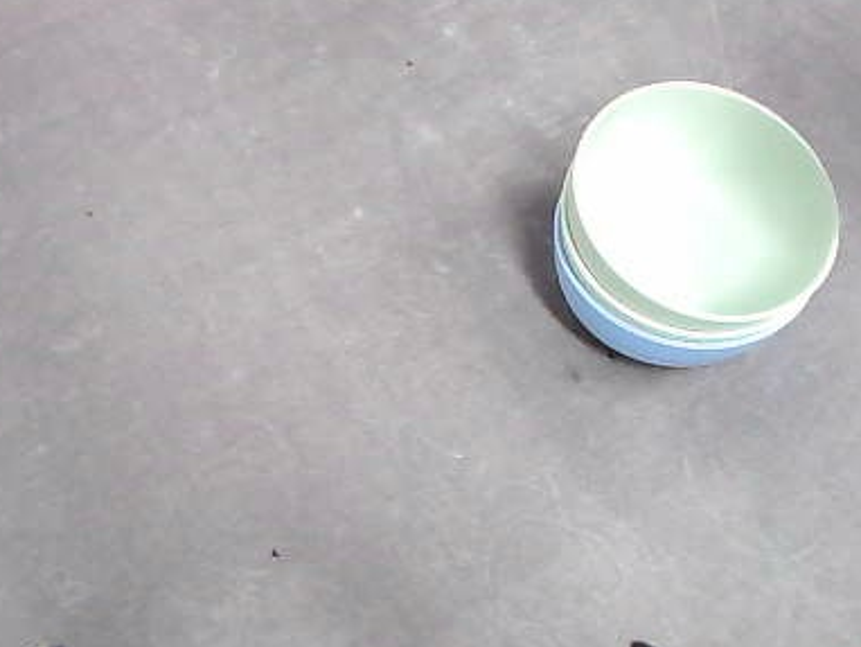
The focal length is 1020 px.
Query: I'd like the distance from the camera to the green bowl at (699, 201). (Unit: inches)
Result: 22.6 in
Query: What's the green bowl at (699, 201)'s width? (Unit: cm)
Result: 14.1 cm
